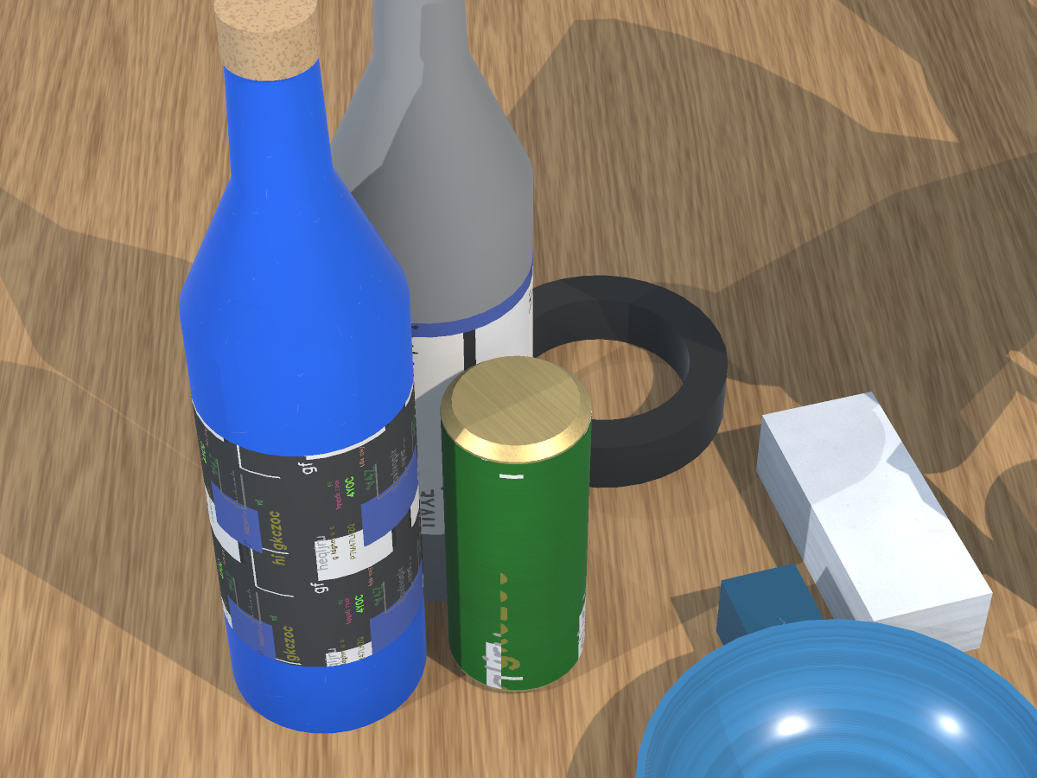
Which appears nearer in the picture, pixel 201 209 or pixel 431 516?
pixel 431 516

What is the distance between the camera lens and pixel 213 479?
2.395 ft

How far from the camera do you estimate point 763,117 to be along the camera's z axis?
3.552 ft

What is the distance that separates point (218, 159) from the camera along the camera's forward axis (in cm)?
105.8

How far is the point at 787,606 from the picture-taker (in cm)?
81.0

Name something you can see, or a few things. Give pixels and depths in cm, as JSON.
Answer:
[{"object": "block", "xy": [870, 521], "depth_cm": 83.8}]

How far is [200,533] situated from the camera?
87.8cm

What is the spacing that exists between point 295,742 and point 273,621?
63 mm

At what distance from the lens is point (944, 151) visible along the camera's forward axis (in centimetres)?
106.2

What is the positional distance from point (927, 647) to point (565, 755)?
0.140 meters

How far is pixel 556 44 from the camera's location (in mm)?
1129

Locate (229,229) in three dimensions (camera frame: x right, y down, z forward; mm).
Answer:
(-90, -50, 666)

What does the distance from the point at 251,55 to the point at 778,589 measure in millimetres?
317

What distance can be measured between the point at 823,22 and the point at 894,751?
0.486m

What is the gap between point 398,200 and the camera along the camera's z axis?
28.25 inches

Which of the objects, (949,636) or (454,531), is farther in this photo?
(949,636)

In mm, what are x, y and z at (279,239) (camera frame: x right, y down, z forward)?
(-74, -46, 659)
